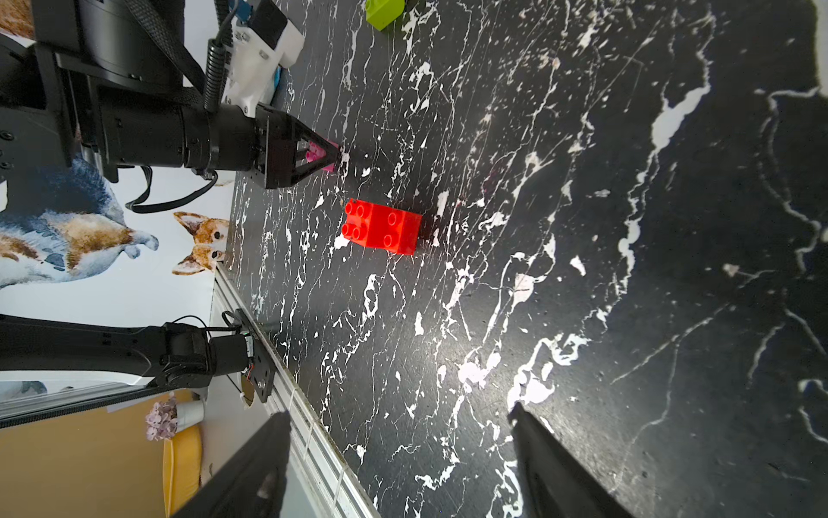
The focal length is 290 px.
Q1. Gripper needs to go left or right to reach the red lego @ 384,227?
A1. left

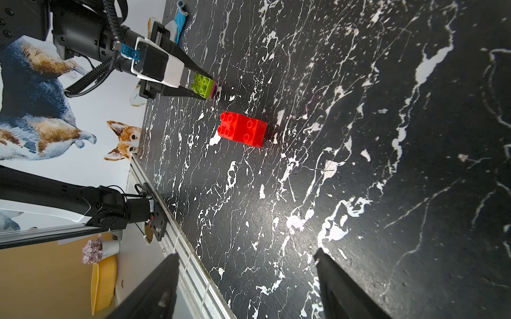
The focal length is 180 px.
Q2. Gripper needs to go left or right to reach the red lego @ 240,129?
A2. left

